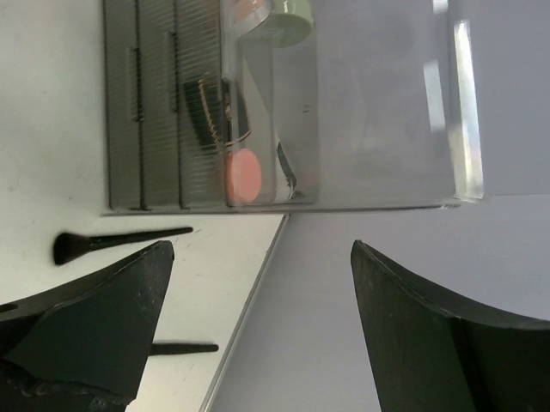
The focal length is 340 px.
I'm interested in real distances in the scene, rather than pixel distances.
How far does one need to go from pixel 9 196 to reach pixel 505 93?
616 millimetres

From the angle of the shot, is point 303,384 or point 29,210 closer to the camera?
point 29,210

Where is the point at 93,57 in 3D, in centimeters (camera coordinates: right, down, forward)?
(-18.5, -15.7, 33.8)

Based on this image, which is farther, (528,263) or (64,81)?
(528,263)

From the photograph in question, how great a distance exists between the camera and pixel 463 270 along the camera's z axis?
52.5 centimetres

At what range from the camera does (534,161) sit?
0.525m

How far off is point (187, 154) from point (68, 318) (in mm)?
228

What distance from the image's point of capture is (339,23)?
39.2 cm

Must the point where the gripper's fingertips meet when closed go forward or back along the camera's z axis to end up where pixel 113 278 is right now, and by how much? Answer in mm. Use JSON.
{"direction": "back", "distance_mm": 52}

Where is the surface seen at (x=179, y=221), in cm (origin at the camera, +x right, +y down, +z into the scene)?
(-12.4, 1.4, 43.6)

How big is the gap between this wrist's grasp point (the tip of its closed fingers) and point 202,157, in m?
0.155

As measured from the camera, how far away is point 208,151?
278mm

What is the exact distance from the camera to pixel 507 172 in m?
0.552

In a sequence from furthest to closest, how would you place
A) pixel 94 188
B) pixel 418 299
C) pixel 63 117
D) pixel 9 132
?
1. pixel 94 188
2. pixel 63 117
3. pixel 9 132
4. pixel 418 299

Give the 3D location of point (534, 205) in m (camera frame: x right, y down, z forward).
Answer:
(0.431, -0.009, 0.554)

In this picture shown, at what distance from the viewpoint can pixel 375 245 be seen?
622mm

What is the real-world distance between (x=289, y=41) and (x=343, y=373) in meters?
0.449

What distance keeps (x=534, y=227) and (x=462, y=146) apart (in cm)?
17.0

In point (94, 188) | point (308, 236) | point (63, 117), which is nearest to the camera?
point (63, 117)

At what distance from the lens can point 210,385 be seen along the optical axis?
484 millimetres

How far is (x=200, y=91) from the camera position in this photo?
0.280 meters

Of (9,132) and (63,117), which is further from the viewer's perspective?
(63,117)

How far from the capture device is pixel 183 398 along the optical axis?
0.431 m

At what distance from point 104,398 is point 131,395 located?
2.0cm

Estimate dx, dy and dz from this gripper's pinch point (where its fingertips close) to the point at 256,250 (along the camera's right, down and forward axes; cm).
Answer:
(-2.7, 5.2, 44.3)

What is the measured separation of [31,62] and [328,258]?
521 millimetres

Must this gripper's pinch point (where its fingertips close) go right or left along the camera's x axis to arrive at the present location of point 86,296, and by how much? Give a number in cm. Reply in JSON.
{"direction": "left", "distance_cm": 4.1}
